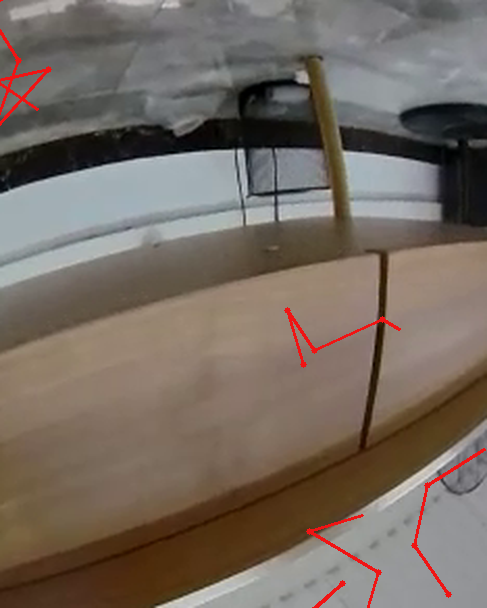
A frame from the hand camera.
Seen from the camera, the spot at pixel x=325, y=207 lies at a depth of 1.24 m.
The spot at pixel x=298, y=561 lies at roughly 1.95 m from the camera.
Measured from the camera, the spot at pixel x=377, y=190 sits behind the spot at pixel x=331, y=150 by 0.80 m.
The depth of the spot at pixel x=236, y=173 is 1.06 m.
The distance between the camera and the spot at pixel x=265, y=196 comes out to 1.10 m.
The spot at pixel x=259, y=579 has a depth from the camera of 1.77 m.
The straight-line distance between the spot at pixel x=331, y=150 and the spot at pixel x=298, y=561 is 2.55 m.
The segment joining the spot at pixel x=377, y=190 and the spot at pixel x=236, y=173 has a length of 0.70 m.
